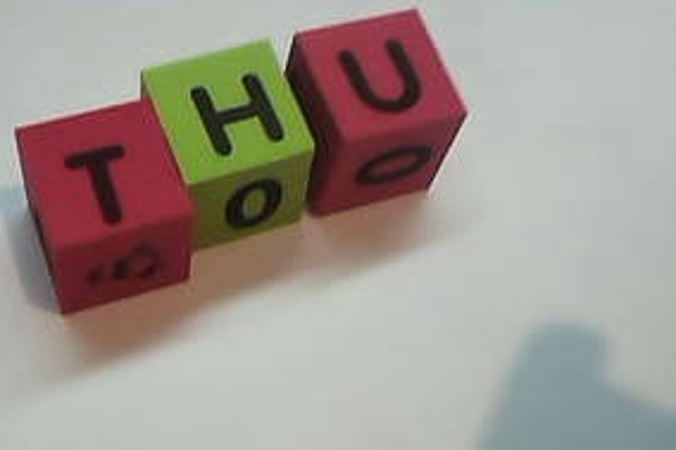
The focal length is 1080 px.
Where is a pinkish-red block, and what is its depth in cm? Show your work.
Location: (113, 210)
Edges: (86, 114), (136, 293)
Span in the image = sqrt((136 - 86)^2 + (293 - 114)^2) = 186 px
Physical span ≈ 6.7 cm
Distance = focal length * physical span / span in the image = 1080 * 6.7 / 186 = 38.9 cm
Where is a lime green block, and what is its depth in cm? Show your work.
Location: (234, 127)
Edges: (207, 56), (267, 230)
Span in the image = sqrt((267 - 207)^2 + (230 - 56)^2) = 184 px
Physical span ≈ 6.9 cm
Distance = focal length * physical span / span in the image = 1080 * 6.9 / 184 = 40.5 cm
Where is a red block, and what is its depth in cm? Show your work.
Location: (384, 105)
Edges: (361, 19), (394, 195)
Span in the image = sqrt((394 - 361)^2 + (195 - 19)^2) = 179 px
Physical span ≈ 6.8 cm
Distance = focal length * physical span / span in the image = 1080 * 6.8 / 179 = 41.0 cm
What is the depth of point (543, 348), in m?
0.408
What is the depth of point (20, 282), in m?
0.406
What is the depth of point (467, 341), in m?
0.408
